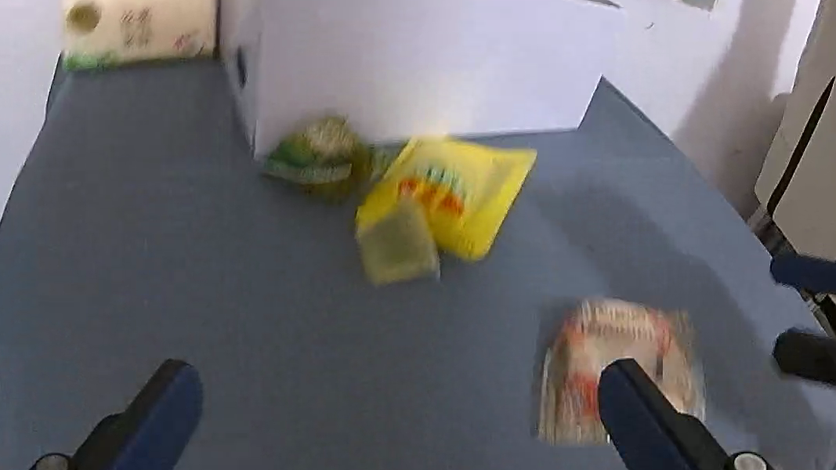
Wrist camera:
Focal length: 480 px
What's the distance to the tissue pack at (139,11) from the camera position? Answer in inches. 12.1 in
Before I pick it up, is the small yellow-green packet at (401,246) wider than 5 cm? No
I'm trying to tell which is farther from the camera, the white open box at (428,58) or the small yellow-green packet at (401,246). The white open box
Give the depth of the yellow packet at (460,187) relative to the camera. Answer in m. 0.257 m
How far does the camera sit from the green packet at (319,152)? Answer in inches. 9.9 in
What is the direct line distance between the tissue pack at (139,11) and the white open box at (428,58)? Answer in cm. 23.1 cm
